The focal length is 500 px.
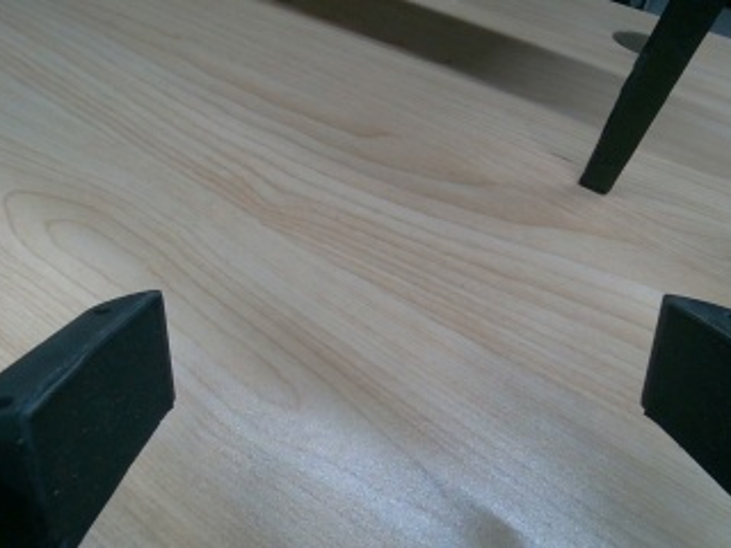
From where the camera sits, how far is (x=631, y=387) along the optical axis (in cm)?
10.6

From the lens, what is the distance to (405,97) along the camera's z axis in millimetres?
180

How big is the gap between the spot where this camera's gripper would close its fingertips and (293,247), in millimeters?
29

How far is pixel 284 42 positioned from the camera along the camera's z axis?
0.646 ft

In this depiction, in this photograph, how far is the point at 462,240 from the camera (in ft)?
0.427

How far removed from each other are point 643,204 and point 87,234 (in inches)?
6.18

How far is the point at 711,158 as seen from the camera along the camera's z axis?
0.602 feet

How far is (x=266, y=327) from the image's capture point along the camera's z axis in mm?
102

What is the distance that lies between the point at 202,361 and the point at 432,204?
7.6cm

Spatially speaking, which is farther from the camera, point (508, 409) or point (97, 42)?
point (97, 42)

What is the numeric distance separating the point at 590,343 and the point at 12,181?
0.143m

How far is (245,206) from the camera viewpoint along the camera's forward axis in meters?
0.127

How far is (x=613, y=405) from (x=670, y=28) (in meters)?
0.093

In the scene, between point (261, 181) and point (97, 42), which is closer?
point (261, 181)

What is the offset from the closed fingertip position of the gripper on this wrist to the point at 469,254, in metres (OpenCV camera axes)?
(0.018, -0.011, 0.014)

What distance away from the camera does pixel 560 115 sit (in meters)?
0.189

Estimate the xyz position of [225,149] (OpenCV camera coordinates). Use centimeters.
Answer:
(-4.0, -3.6, 14.2)

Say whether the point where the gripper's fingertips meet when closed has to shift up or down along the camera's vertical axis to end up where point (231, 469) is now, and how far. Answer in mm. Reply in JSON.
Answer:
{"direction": "down", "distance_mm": 26}

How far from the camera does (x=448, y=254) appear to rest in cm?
12.6

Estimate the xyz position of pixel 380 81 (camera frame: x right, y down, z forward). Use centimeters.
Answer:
(0.6, -7.3, 18.7)

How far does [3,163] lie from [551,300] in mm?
141

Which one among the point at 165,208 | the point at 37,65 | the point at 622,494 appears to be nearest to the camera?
the point at 622,494

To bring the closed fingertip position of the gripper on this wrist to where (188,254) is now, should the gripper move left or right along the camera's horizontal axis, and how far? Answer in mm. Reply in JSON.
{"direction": "left", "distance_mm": 48}

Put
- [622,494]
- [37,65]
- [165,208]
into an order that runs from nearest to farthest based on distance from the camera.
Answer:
[622,494] → [165,208] → [37,65]

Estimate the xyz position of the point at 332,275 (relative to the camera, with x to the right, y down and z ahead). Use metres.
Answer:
(-0.008, 0.000, 0.115)

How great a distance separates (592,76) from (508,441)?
0.191m

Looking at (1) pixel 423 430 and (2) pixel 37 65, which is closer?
(1) pixel 423 430
